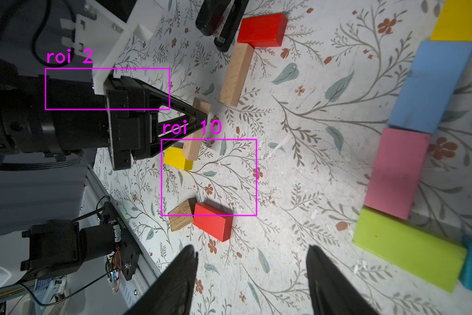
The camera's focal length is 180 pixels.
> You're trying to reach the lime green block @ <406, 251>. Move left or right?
Right.
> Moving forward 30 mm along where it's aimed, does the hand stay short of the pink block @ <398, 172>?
Yes.
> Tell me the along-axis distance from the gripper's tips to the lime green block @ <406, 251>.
27 mm.
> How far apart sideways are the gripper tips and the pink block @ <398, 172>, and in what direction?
109 mm right.
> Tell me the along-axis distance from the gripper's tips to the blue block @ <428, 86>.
76 mm.
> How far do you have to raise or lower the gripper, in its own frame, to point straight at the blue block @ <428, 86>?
68 mm up.
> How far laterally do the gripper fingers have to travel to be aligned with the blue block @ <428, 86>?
126 mm right.
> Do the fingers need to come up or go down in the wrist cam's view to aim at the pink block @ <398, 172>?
Up.
